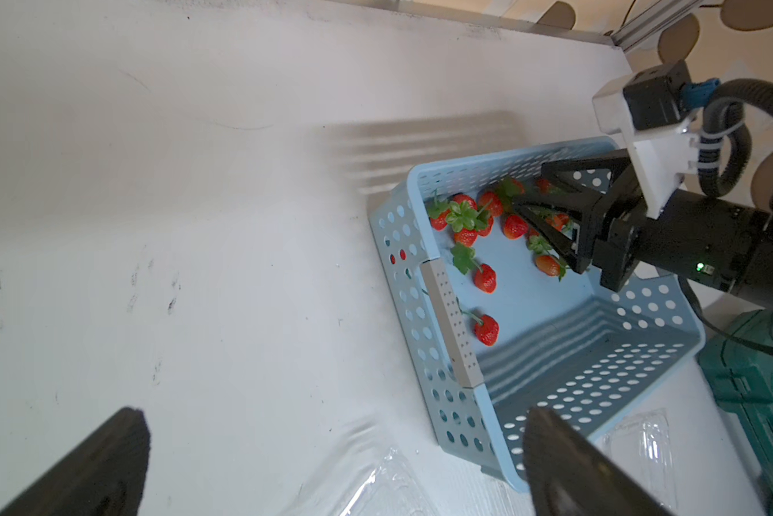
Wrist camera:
Which side of the fingers is the red strawberry at 485,323 on, and how far over? Report lengths in mm. Leave out the unit. Positive means right.
Answer:
136
Check: the light blue perforated basket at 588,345 lies to the left of the end effector? Yes or no?
Answer:
No.
how far forward along the gripper's axis is the light blue perforated basket relative to the finger tips
Report lengths in mm. Leave out the unit.
Answer:
245
How far in front of the end effector tip, along its axis, is the red strawberry at 485,323? Report lengths in mm. Leave out the unit.
Answer:
208
